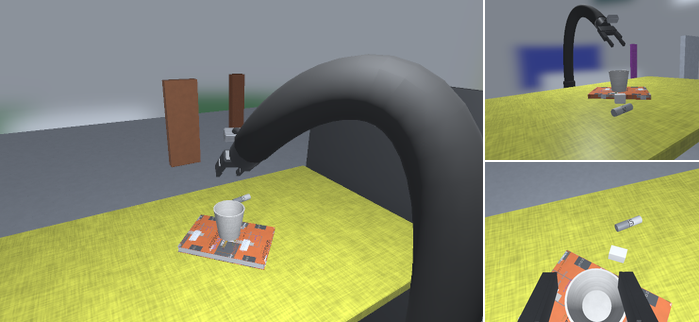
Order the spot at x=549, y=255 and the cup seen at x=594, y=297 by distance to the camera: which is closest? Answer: The cup seen at x=594, y=297.
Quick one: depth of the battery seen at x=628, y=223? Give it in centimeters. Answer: 36.5 cm.
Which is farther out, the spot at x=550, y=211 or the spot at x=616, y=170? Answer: The spot at x=616, y=170.
